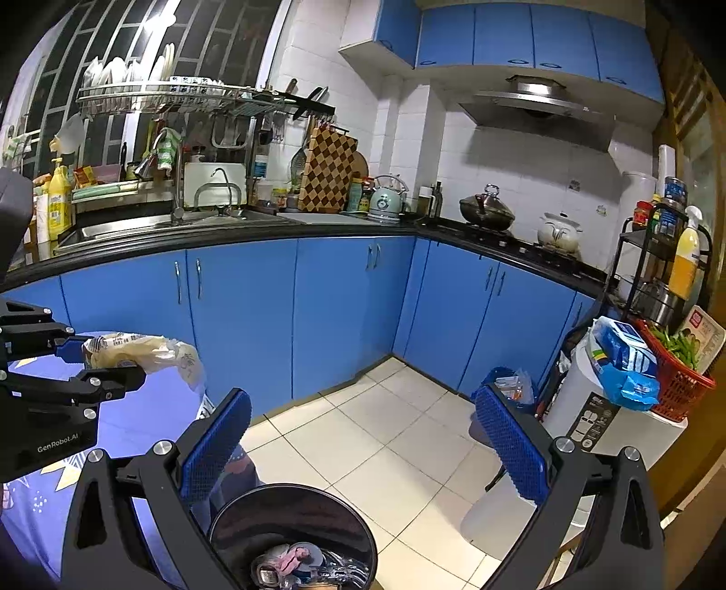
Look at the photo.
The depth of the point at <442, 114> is 152.2cm.
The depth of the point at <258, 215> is 99.0cm.
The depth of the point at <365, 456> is 97.1cm.
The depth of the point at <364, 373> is 148.0cm.
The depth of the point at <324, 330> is 111.7cm.
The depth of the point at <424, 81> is 132.8cm.
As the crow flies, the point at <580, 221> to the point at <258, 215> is 166.1cm.
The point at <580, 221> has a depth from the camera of 117.2cm.
